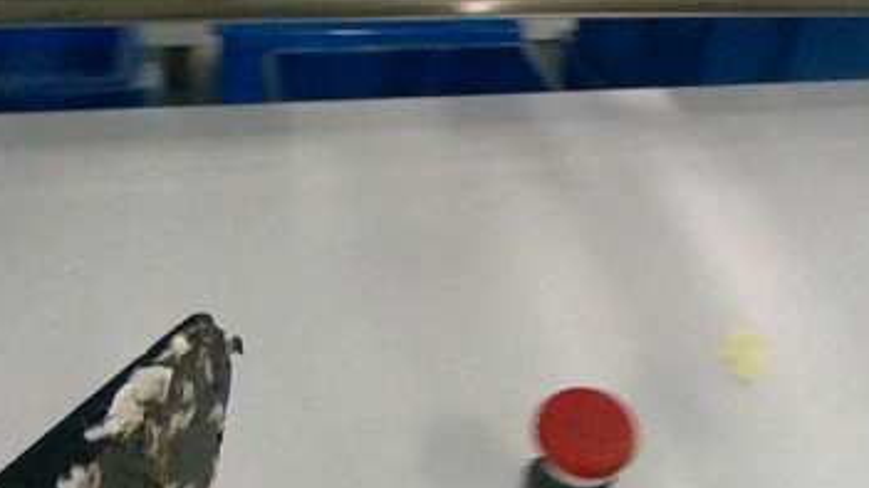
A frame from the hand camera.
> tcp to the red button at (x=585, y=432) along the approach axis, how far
7.0 inches.
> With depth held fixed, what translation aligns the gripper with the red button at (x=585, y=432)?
Left: 0.0 inches, down: 8.2 inches.
